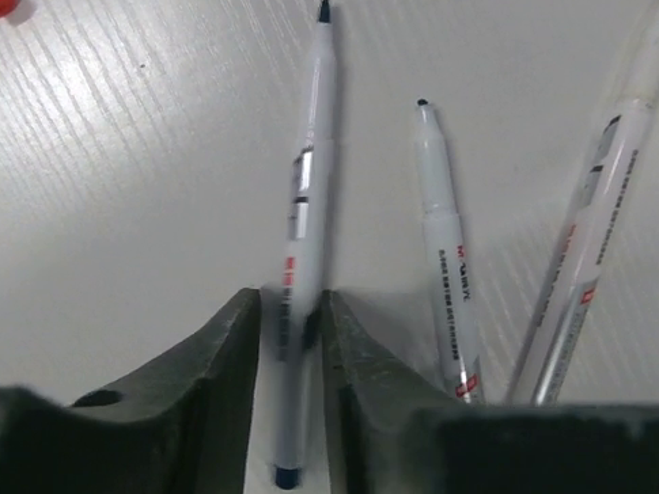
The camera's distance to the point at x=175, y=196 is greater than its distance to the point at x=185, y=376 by 6.0 centimetres.
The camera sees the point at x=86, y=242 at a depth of 14.8 centimetres.
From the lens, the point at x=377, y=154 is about 14.4 centimetres away.
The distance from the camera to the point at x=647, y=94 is 13.5 centimetres.
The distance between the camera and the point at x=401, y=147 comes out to 14.3 centimetres.
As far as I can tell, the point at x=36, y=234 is 14.7 centimetres from the camera.
